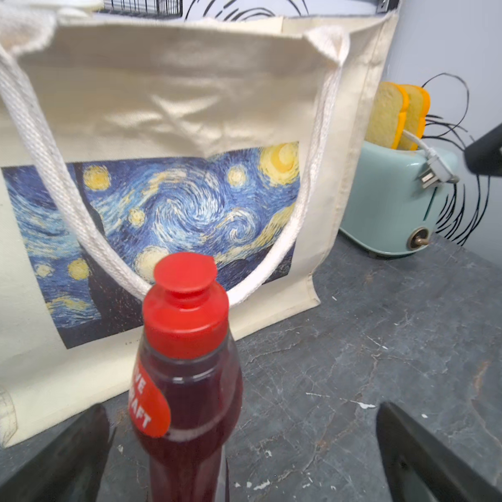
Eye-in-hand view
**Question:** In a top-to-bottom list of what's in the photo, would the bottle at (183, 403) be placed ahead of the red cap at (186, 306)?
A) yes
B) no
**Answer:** B) no

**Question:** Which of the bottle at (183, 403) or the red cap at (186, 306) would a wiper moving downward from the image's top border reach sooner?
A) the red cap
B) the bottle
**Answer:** A) the red cap

